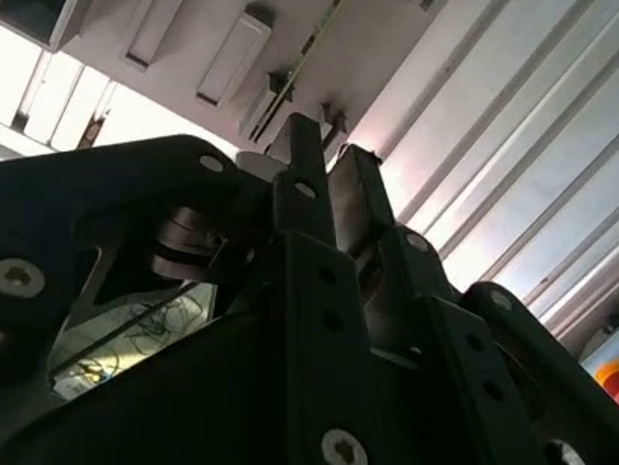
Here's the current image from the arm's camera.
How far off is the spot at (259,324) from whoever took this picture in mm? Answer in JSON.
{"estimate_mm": 90}
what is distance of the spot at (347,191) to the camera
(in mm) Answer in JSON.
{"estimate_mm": 148}
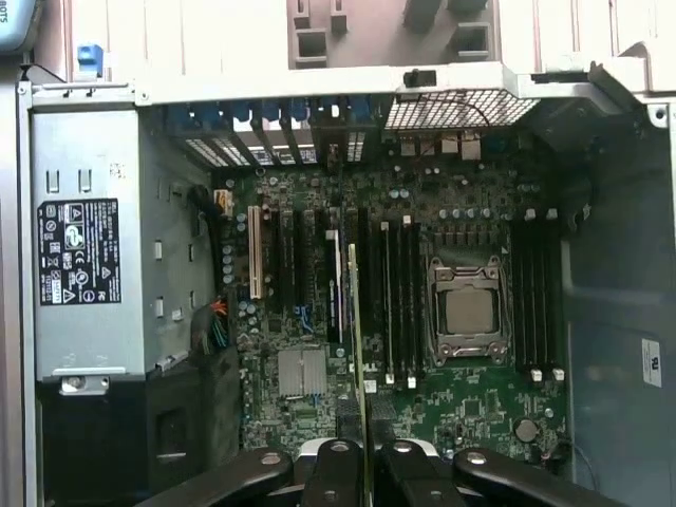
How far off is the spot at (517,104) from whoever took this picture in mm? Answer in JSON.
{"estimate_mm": 313}
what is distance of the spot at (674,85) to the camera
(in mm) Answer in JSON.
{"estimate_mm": 248}
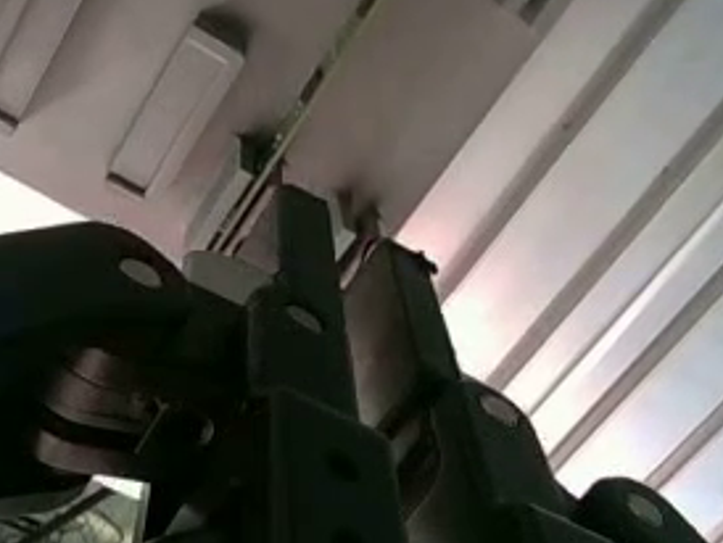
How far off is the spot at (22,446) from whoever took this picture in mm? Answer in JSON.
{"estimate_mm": 106}
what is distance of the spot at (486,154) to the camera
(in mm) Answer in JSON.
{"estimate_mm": 338}
